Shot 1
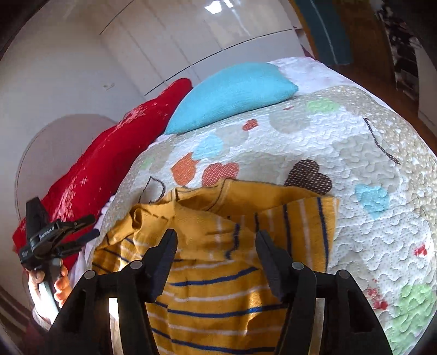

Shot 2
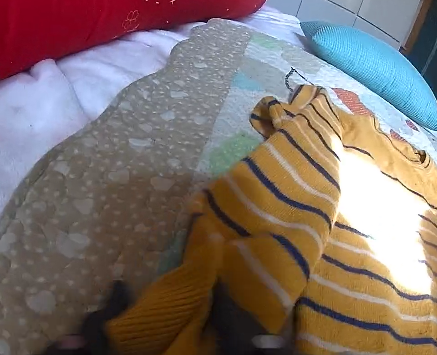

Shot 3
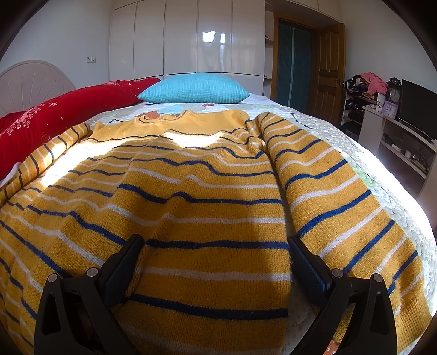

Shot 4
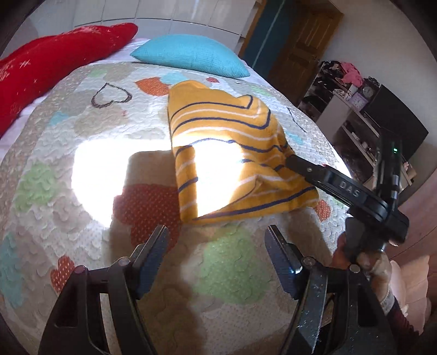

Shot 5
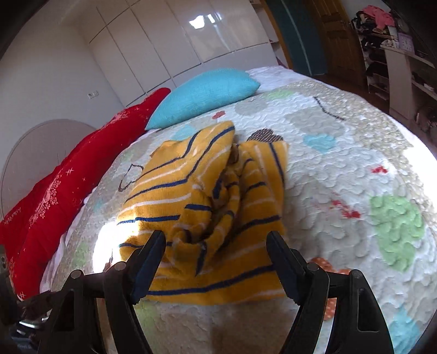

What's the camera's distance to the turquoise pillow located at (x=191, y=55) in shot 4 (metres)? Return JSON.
{"result_m": 0.44}
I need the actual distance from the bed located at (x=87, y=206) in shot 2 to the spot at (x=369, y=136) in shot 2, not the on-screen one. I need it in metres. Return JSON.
{"result_m": 0.36}
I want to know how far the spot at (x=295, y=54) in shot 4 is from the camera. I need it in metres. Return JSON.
{"result_m": 1.97}
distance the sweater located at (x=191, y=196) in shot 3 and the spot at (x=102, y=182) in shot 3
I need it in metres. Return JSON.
{"result_m": 0.10}
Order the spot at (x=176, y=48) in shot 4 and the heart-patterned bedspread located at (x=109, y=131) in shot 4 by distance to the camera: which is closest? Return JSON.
{"result": "heart-patterned bedspread located at (x=109, y=131) in shot 4"}
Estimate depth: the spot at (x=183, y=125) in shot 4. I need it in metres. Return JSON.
{"result_m": 0.21}
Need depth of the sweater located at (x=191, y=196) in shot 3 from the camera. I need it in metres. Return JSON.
{"result_m": 0.13}
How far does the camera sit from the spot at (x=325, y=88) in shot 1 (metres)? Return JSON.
{"result_m": 0.36}
